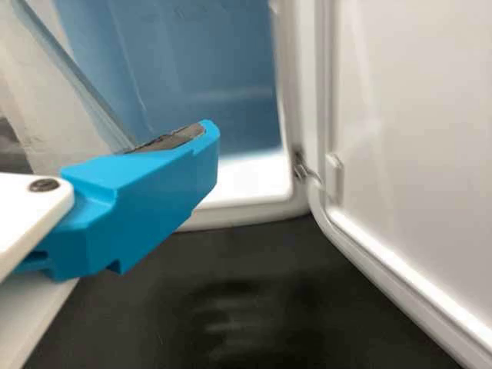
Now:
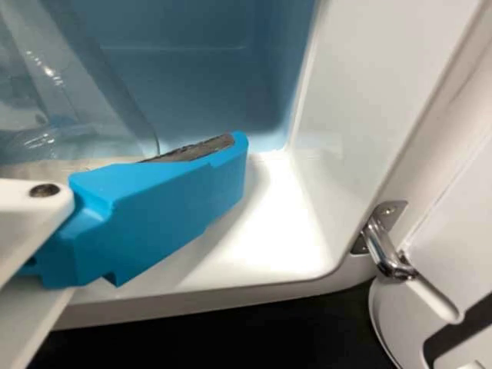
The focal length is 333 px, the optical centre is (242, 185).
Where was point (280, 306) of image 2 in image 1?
[274, 221]
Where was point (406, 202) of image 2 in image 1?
[301, 145]
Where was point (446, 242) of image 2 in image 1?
[308, 151]
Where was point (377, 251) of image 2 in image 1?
[297, 169]
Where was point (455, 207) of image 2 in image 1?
[305, 136]
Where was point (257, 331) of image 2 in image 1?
[261, 229]
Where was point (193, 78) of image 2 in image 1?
[242, 134]
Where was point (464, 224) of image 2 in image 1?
[308, 140]
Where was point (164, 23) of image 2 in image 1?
[229, 112]
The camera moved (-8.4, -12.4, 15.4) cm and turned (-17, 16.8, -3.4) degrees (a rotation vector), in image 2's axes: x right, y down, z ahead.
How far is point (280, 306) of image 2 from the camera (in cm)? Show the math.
Match in image 1: (274, 221)
Lens distortion: small
Without the rotation = (274, 221) rotated by (17, -16.8, 3.4) degrees = (175, 119)
Parallax in y = 119 - 306 = -187 px
Pixels from centre = 119 - 185 = -66 px
Depth = (focal length * move down - pixels from centre * move ahead) / parallax = (333 * (-12.4) - (-66) * 15.4) / (-187) = (-4129.2 - (-1016.4)) / (-187) = -3112.8 / (-187) = 16.6 cm
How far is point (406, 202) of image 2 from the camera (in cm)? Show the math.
Match in image 1: (301, 145)
Lens distortion: small
Without the rotation = (301, 145) rotated by (17, -16.8, 3.4) degrees = (208, 39)
Parallax in x = 208 - 406 = -198 px
Pixels from centre = 208 - 242 = -34 px
Depth = (focal length * move right - pixels from centre * move ahead) / parallax = (333 * (-8.4) - (-34) * 15.4) / (-198) = (-2797.2 - (-523.6)) / (-198) = -2273.6 / (-198) = 11.5 cm
